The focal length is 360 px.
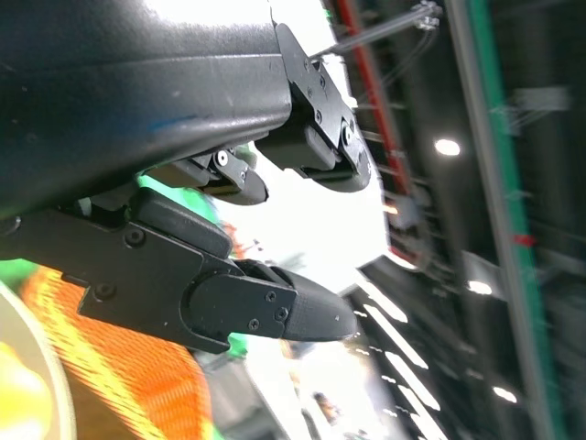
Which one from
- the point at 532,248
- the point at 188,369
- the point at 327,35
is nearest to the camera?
the point at 188,369

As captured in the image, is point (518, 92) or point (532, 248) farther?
point (532, 248)

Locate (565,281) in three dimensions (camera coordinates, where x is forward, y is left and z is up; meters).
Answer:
(2.632, -1.971, -0.455)

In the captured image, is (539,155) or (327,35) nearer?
(327,35)

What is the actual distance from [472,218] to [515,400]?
77.27 inches

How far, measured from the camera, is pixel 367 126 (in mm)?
4045

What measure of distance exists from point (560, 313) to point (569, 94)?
1688mm

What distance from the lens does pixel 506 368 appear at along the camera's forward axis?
3633mm

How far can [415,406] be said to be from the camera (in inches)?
200.58

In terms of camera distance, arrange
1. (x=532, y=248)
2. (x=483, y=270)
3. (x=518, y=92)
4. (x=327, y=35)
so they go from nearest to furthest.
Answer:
(x=327, y=35) → (x=518, y=92) → (x=532, y=248) → (x=483, y=270)

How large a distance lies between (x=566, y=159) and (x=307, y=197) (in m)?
1.647

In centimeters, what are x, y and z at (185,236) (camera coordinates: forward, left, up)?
(8.8, 2.8, -0.4)

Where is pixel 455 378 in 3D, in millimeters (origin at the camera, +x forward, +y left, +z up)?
(4788, -2099, -2114)

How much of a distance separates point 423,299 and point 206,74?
502.2 centimetres

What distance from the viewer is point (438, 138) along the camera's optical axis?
123.13 inches

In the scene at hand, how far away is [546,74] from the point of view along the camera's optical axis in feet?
6.849

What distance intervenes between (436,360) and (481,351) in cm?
146.5

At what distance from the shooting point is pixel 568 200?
2.323 meters

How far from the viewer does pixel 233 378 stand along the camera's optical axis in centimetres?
258.1

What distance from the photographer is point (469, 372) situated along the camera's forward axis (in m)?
4.320

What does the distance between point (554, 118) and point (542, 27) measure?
53.2cm

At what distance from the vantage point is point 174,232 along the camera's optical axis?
86 millimetres

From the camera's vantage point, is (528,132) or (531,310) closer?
(528,132)
